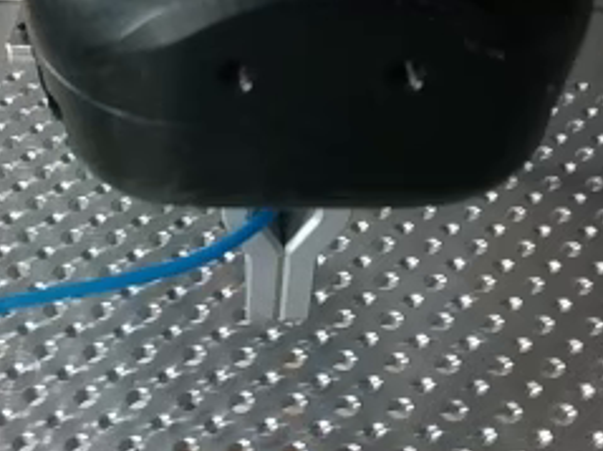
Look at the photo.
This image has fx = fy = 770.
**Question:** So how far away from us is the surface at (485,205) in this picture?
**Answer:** about 36.5 cm

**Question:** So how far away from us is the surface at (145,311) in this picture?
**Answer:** about 31.6 cm

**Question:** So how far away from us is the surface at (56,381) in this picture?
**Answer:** about 29.0 cm

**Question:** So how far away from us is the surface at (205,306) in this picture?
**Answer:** about 31.8 cm

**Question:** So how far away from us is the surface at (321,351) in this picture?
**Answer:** about 30.8 cm

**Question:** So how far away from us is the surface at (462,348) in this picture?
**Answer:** about 31.6 cm

